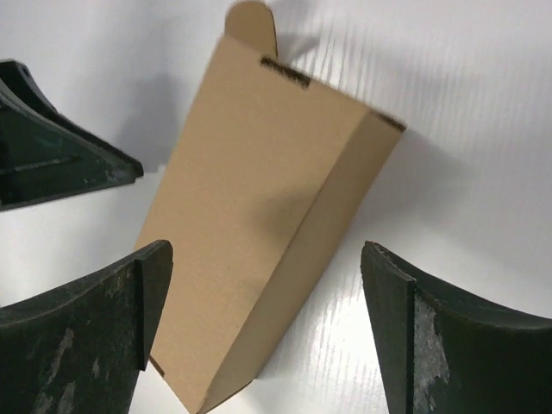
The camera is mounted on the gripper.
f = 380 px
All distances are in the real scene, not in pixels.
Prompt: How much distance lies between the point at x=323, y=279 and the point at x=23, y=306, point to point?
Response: 16 cm

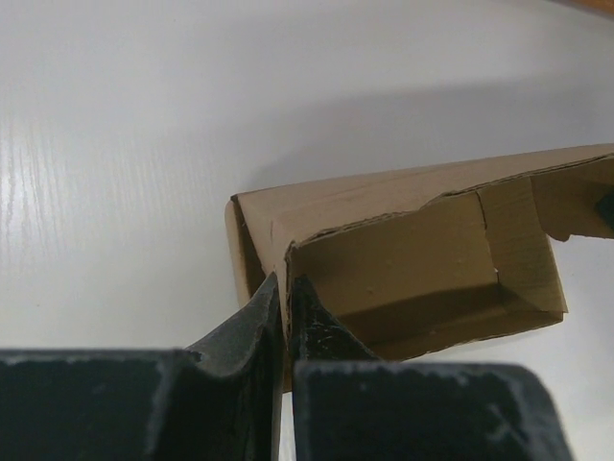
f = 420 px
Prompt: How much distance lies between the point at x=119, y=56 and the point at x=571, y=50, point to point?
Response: 33 cm

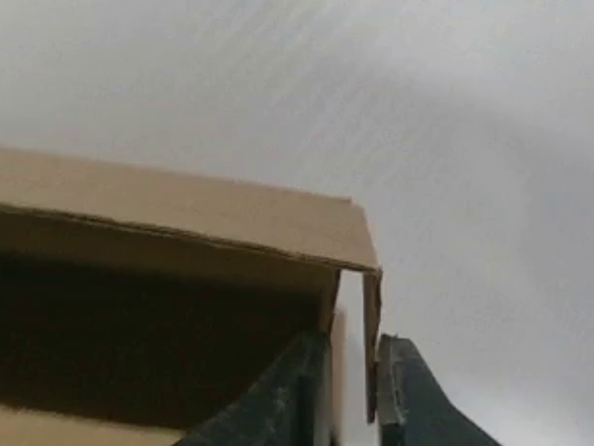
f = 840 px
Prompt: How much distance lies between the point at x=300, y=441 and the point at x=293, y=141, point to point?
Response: 16 cm

